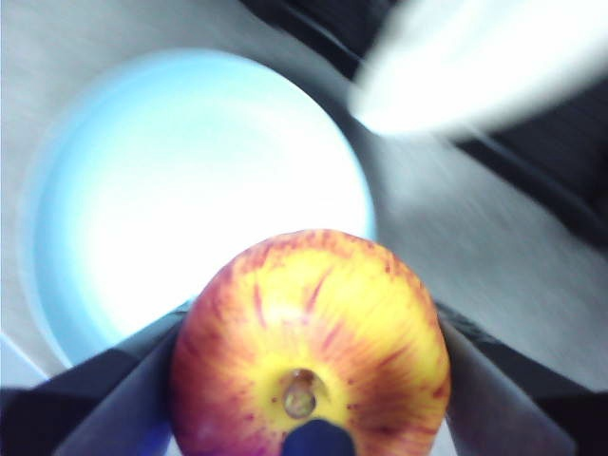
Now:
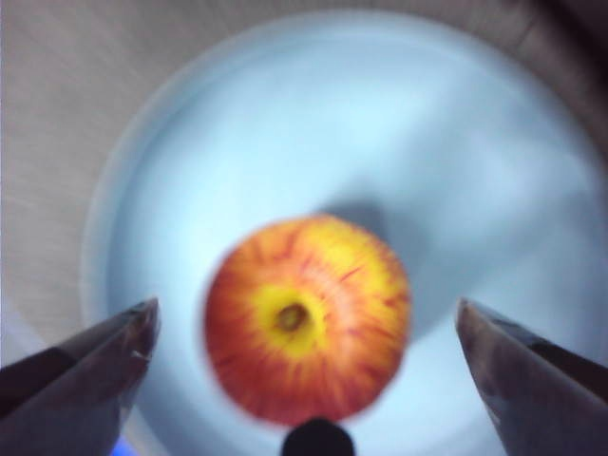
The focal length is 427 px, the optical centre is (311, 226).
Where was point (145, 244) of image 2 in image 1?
[61, 230]
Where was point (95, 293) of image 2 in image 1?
[27, 266]
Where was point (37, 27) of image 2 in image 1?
out of view
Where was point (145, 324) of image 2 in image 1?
on the gripper
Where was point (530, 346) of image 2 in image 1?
on the gripper
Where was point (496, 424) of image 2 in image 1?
on the gripper
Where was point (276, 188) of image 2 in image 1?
[149, 177]
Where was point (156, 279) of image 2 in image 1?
[72, 255]
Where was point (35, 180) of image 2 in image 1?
out of view
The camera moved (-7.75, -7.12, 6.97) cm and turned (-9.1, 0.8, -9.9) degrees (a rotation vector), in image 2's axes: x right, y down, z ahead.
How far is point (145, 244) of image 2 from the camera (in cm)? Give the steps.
In image 1: (61, 230)
Lens distortion: small
With the camera's turn undone = (61, 230) rotated by (9.1, -0.8, 9.9) degrees = (57, 117)
Disparity in y = 117 - 244 = -127 px
Pixels from centre = 117 - 226 = -109 px
Depth = (focal length * move down - pixels from centre * move ahead) / disparity = (427 * (-7.12) - (-109) * 6.97) / (-127) = (-3040.24 - (-759.73)) / (-127) = -2280.51 / (-127) = 18.0 cm
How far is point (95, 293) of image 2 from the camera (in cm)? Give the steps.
In image 1: (27, 266)
Lens distortion: small
With the camera's turn undone = (27, 266) rotated by (9.1, -0.8, 9.9) degrees = (20, 148)
Disparity in y = 148 - 293 = -145 px
Pixels from centre = 148 - 226 = -78 px
Depth = (focal length * move down - pixels from centre * move ahead) / disparity = (427 * (-7.12) - (-78) * 6.97) / (-145) = (-3040.24 - (-543.66)) / (-145) = -2496.58 / (-145) = 17.2 cm
